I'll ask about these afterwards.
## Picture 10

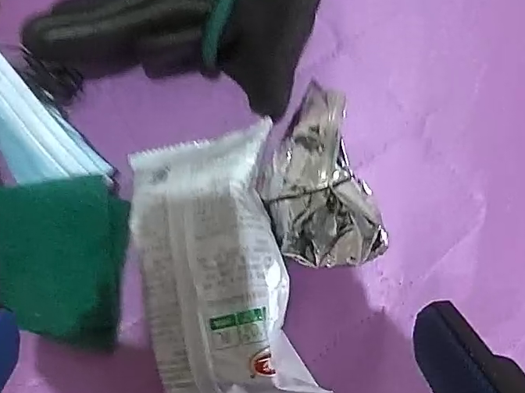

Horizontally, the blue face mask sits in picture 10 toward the left.
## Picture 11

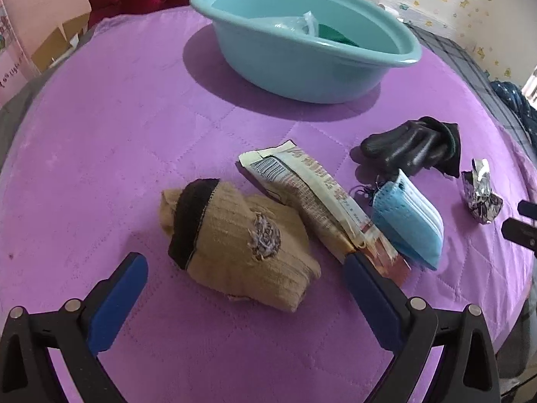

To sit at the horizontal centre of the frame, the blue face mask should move left.
